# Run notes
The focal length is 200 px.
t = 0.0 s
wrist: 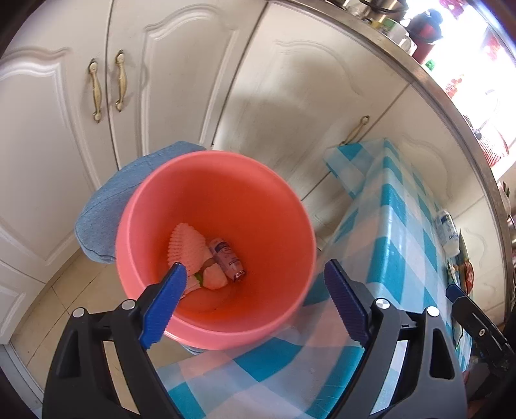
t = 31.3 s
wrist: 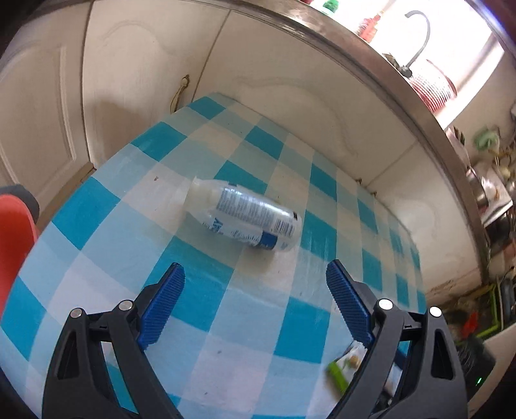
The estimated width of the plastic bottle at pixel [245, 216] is 0.04 meters.
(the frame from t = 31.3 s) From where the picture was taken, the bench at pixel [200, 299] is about 0.13 meters away.
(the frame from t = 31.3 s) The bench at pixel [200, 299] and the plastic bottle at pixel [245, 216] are 0.07 meters apart.
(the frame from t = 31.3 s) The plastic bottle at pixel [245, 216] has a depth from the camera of 0.14 meters.
